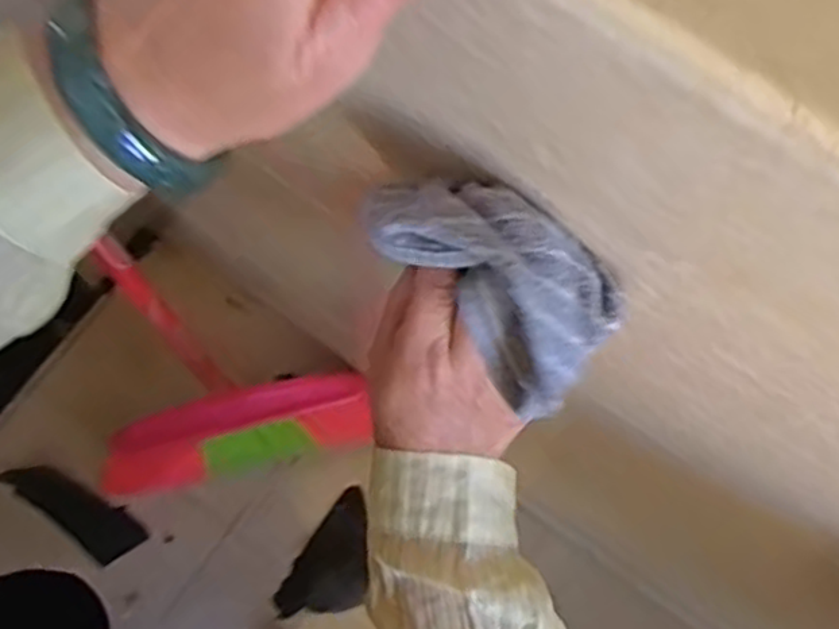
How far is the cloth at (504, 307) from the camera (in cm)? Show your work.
Edges: (377, 188), (562, 404)
Physical size: about 10.3 cm
Size in the image = sqrt((562 - 377)^2 + (404 - 188)^2) = 284 px
Focal length: about 880 px
Depth = focal length * physical size / size in the image = 880 * 10.3 / 284 = 31.9 cm
